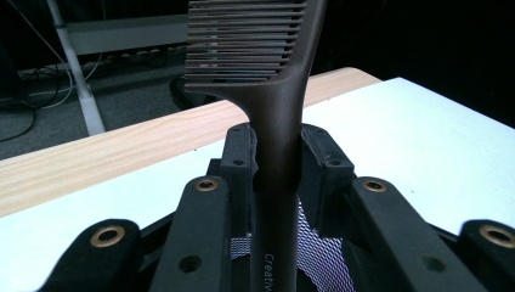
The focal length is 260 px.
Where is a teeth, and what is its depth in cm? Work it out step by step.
Location: (242, 34)
Opposite edges: (188, 40), (294, 40)
Size in the image = 294 - 188 = 106 px
Real size ≈ 3.9 cm
Depth = focal length × real size / size in the image = 260 × 3.9 / 106 = 9.6 cm
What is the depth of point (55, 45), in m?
1.337
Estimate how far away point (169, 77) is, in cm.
166.3
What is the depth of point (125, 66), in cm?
171.5
